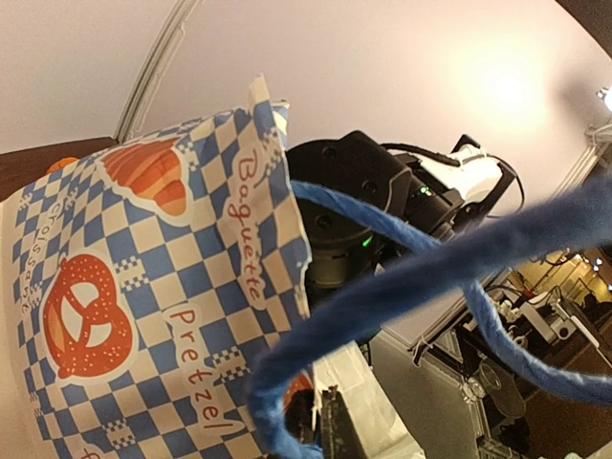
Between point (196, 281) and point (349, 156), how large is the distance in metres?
0.088

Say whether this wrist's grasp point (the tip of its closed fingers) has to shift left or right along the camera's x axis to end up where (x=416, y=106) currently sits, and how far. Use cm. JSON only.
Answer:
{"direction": "right", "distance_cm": 21.9}

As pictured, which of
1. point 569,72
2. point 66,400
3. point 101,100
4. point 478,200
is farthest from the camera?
point 101,100

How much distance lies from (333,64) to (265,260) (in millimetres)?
663

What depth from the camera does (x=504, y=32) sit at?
0.532 meters

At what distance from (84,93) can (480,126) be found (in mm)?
908

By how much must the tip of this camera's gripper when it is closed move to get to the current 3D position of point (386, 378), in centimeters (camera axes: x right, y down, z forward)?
(15.3, 24.7, 54.3)

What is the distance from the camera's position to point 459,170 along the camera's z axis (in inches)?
11.34

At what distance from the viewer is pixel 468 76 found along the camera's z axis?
58.8 centimetres

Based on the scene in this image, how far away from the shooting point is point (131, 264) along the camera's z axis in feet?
0.397

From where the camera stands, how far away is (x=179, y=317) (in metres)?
0.121

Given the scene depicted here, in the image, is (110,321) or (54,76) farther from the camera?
(54,76)

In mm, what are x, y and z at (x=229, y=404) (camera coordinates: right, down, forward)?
(-34, 66, 112)

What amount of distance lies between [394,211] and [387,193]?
18 millimetres

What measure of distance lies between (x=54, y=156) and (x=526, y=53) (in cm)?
107.9

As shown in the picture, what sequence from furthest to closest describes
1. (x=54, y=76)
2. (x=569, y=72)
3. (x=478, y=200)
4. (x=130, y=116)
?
1. (x=130, y=116)
2. (x=569, y=72)
3. (x=54, y=76)
4. (x=478, y=200)

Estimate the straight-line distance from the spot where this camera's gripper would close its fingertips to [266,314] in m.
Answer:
0.038

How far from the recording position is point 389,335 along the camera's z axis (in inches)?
31.12

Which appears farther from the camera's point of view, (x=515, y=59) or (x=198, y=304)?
(x=515, y=59)

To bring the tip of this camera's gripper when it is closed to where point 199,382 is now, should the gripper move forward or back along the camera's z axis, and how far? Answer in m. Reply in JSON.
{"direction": "forward", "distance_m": 0.021}

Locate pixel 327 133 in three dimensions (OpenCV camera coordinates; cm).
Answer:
(2.8, -23.7, 69.6)

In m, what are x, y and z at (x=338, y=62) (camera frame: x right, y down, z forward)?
(0.053, -0.390, 0.639)

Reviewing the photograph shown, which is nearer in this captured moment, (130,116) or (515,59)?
(515,59)

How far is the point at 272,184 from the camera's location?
0.112m

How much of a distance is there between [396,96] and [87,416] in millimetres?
717

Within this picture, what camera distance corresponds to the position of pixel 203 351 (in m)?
0.118

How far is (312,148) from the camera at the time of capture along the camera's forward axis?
0.149 metres
